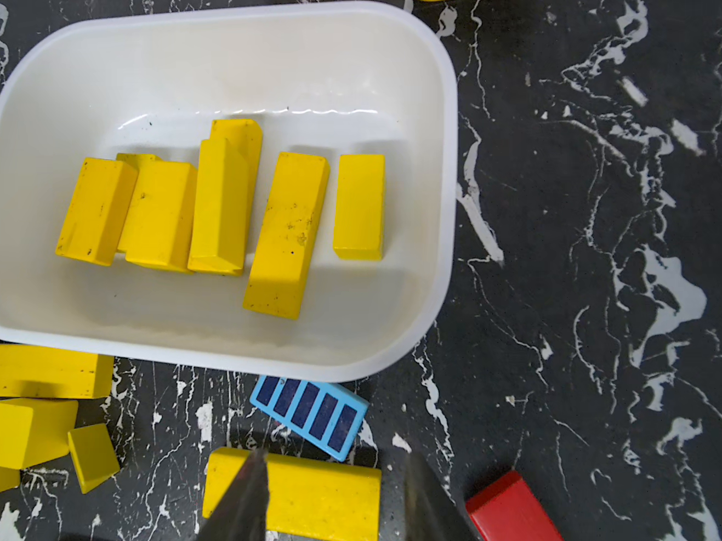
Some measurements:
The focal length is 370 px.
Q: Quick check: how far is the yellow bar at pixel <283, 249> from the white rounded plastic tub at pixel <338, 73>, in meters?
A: 0.098 meters.
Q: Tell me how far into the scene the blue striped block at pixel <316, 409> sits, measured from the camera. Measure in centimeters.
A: 19.1 centimeters.
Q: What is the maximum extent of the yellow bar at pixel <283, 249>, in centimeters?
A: 8.8 centimeters.
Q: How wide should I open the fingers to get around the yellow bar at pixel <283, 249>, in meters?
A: 0.031 meters.
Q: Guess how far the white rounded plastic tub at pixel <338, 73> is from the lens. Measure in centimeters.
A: 20.9 centimeters.
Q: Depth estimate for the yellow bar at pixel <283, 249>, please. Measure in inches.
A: 8.2 inches.
